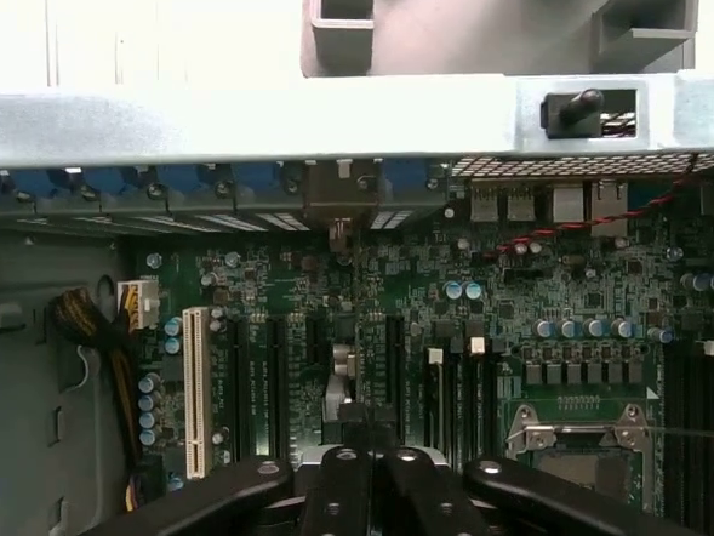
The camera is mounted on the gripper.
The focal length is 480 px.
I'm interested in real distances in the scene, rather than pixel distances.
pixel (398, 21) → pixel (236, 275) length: 166 millimeters
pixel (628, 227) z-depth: 250 millimeters
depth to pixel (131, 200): 140 millimeters
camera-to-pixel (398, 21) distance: 265 millimeters
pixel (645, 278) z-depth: 251 millimeters
